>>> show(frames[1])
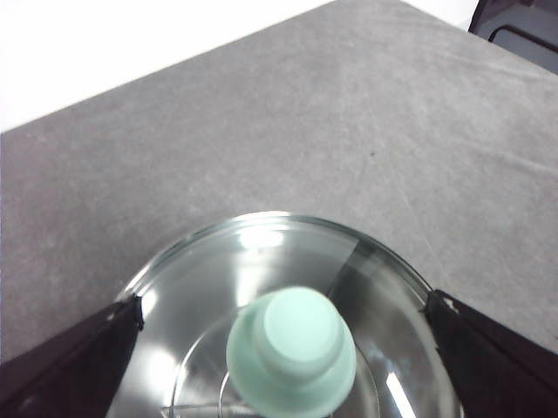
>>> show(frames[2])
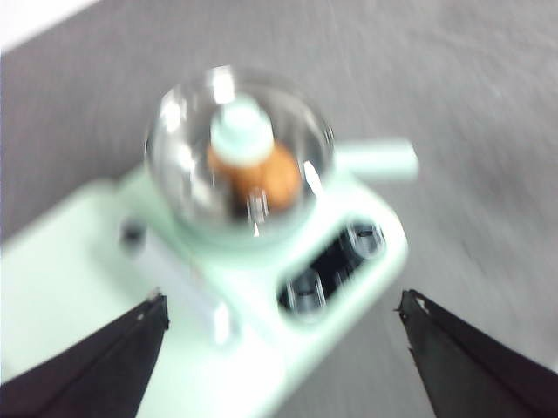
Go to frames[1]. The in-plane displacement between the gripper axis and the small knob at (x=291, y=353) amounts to 0.1 centimeters to the right and 1.8 centimeters down.
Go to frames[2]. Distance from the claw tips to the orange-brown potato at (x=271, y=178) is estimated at 20.6 centimeters.
